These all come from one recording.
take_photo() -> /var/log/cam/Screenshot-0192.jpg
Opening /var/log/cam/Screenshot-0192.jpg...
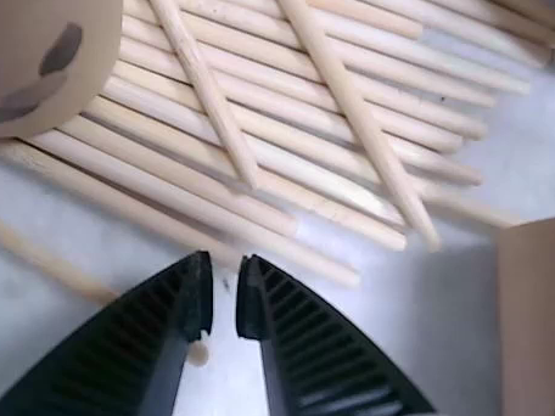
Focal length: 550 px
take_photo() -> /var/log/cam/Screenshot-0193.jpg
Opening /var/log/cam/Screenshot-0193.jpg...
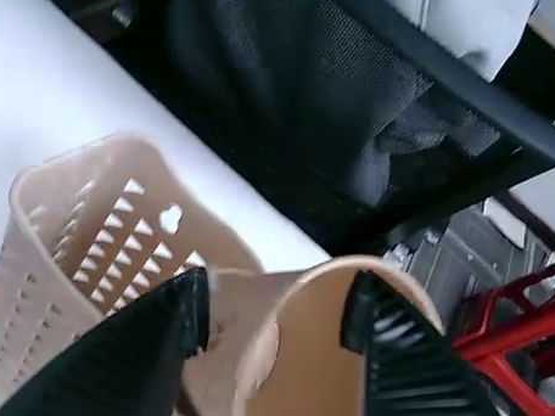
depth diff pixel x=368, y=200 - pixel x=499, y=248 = -137.5 centimeters
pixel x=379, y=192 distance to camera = 66.8 centimeters
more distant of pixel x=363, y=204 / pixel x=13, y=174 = pixel x=363, y=204
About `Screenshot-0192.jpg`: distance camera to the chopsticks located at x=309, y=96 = 15.5 centimeters
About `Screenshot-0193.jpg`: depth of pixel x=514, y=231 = 216.0 centimeters
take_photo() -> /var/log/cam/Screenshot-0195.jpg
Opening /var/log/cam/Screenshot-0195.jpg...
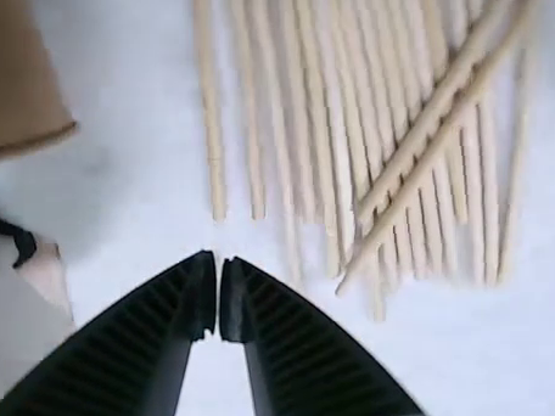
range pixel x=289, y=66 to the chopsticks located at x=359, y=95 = 2.9 centimeters
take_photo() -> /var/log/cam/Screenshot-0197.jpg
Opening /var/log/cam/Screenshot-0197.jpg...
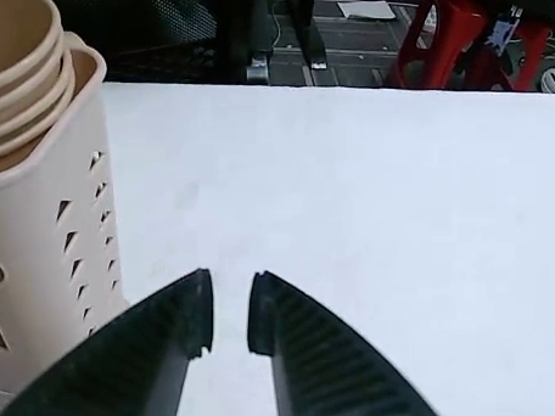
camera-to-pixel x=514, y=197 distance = 38.0 centimeters
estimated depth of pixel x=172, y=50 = 64.0 centimeters
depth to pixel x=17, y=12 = 17.4 centimeters
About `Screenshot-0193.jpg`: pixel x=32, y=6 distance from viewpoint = 48.1 centimeters
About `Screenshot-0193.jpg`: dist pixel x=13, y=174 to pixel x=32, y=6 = 18.6 centimeters
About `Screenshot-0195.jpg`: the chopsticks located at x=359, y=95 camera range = 21.0 centimeters
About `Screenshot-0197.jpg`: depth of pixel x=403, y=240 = 34.6 centimeters
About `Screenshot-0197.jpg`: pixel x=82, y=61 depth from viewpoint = 17.9 centimeters
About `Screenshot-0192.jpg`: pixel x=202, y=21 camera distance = 15.3 centimeters
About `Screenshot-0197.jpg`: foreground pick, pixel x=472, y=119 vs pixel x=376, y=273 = pixel x=376, y=273
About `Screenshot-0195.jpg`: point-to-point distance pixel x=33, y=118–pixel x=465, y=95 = 15.4 centimeters
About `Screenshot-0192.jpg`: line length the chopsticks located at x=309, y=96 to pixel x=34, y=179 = 7.9 centimeters
